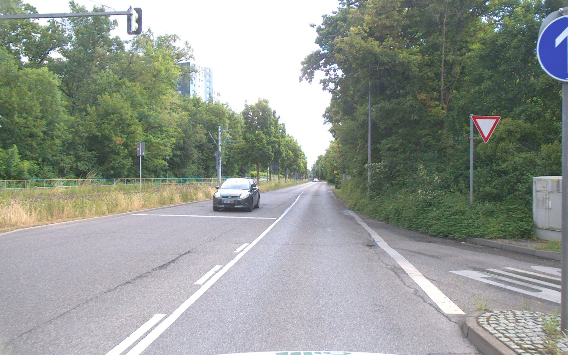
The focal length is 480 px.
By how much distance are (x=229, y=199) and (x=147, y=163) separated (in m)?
43.2

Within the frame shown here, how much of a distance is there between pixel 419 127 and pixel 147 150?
163 ft

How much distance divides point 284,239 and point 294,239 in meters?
0.25

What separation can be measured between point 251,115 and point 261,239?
46.0m

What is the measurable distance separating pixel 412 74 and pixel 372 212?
5.67 meters

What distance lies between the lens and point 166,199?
25.1 metres

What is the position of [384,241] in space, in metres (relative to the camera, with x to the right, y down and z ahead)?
(2.51, 1.68, 12.56)

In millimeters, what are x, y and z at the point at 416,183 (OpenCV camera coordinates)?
(4653, 311, 17438)

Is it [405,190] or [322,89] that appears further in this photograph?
[322,89]

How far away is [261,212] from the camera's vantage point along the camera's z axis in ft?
72.4

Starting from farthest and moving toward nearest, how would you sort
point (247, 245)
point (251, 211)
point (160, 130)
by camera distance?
point (160, 130), point (251, 211), point (247, 245)

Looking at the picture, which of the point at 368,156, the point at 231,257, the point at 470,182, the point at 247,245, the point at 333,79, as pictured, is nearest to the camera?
the point at 231,257

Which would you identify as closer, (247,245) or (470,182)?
(247,245)

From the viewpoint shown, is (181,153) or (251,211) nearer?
(251,211)

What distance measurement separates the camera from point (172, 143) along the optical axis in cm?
6312

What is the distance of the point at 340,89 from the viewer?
27808 mm

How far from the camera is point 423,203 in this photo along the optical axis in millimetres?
15257

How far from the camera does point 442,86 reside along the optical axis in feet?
62.2

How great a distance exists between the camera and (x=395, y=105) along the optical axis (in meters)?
20.6

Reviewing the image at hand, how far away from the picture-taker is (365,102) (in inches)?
1119

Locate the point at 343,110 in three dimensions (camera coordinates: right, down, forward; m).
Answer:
(3.12, -3.46, 27.01)

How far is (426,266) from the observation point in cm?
874

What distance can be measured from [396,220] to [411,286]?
405 inches
